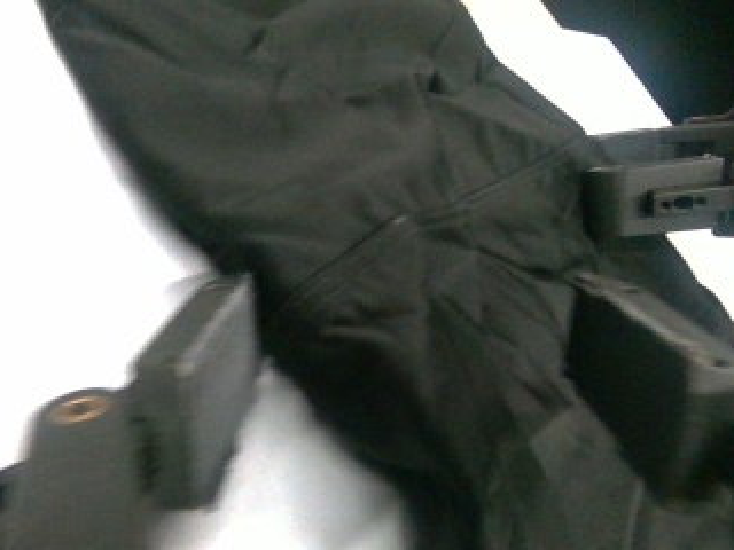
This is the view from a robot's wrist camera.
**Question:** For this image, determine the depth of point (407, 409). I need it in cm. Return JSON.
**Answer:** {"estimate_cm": 9.0}

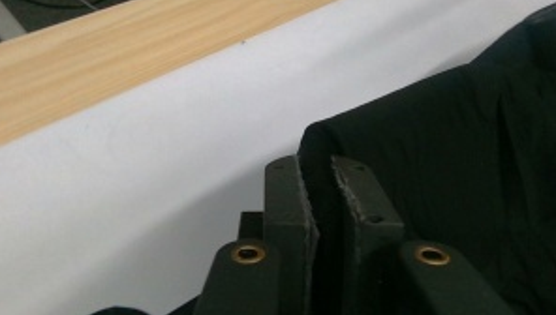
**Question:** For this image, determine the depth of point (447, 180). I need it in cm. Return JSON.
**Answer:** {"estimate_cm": 16.7}

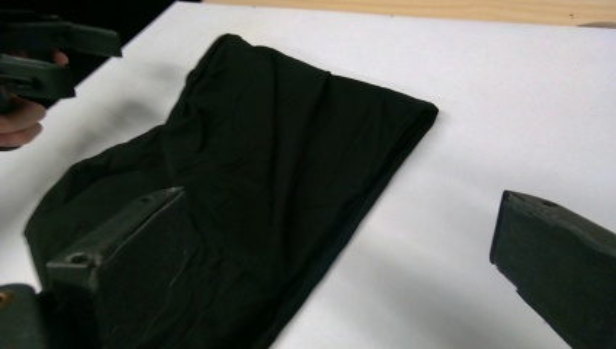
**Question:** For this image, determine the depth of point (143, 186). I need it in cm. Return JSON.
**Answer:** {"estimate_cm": 22.3}

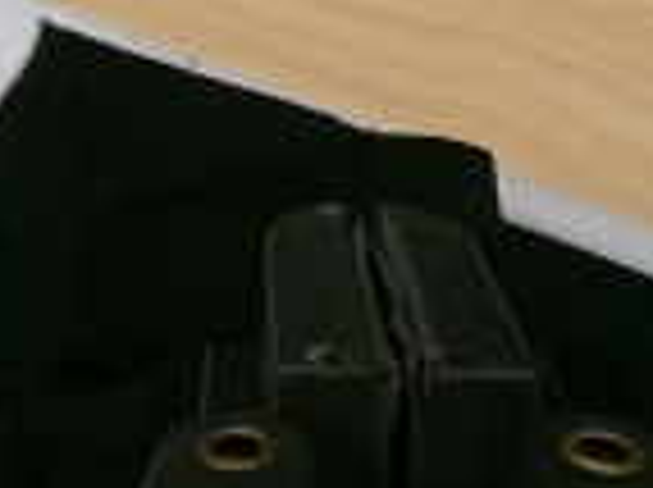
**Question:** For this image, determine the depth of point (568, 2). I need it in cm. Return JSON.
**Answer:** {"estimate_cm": 26.2}

